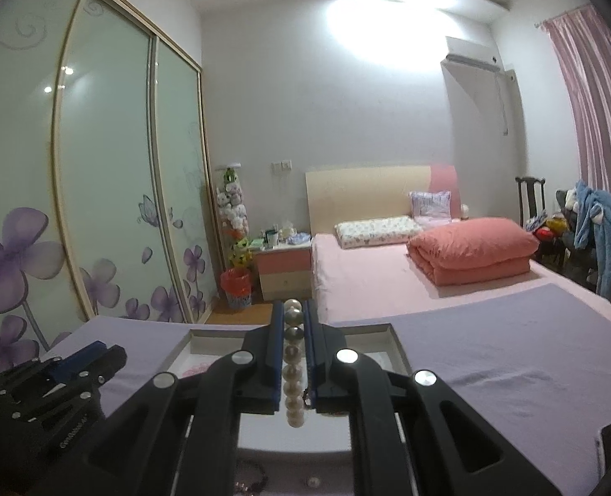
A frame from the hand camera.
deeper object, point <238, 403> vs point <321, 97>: Point <321, 97>
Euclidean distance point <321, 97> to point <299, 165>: 0.7 meters
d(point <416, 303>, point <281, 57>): 2.3 meters
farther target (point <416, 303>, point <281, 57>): Point <281, 57>
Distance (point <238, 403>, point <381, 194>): 2.2 meters
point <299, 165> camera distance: 2.2 meters
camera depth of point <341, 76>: 1.9 meters
